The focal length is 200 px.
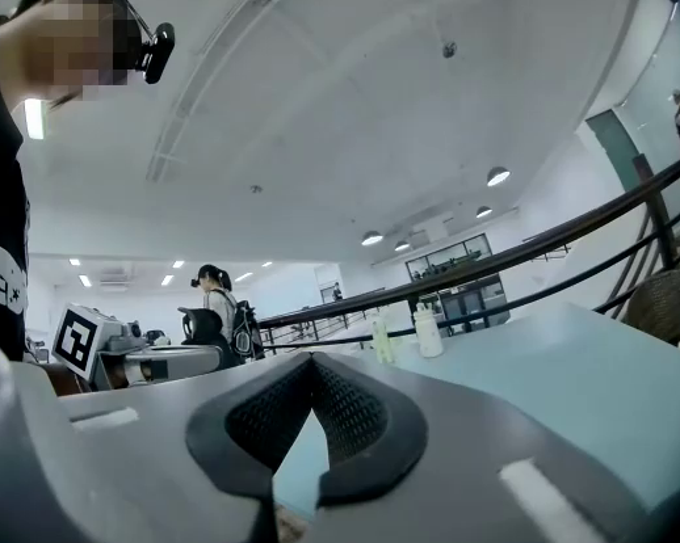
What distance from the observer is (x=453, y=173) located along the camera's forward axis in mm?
4938

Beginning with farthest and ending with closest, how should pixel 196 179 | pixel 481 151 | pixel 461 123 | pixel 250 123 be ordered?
pixel 481 151 > pixel 461 123 > pixel 196 179 > pixel 250 123

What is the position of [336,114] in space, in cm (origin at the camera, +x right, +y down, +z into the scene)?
(1.7, -238.7, 252.5)

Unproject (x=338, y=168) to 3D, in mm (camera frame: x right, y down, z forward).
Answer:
(-1, -2117, 3788)

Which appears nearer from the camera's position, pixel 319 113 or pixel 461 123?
pixel 319 113

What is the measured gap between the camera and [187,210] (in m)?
2.65

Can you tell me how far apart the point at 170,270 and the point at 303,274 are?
14.456ft

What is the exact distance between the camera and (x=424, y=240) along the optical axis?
665.3 centimetres

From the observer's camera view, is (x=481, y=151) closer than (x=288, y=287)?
Yes

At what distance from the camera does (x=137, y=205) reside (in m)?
1.97

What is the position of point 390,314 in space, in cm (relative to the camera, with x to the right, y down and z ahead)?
(202.7, 171.0, 794.9)

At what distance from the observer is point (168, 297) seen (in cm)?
546.0

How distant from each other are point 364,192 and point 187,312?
16.237ft

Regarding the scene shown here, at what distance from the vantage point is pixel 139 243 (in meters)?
2.03

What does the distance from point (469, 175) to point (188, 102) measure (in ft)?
22.02

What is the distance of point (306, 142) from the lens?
2872mm

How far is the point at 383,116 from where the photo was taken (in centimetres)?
279.2

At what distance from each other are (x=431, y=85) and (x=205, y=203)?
14.237ft

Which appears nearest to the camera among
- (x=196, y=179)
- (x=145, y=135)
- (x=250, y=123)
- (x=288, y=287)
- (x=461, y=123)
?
(x=145, y=135)

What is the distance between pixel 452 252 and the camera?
6.58 metres

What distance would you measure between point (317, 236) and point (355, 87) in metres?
3.63

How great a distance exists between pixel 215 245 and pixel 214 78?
2597 mm

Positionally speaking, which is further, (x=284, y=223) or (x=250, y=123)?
(x=284, y=223)
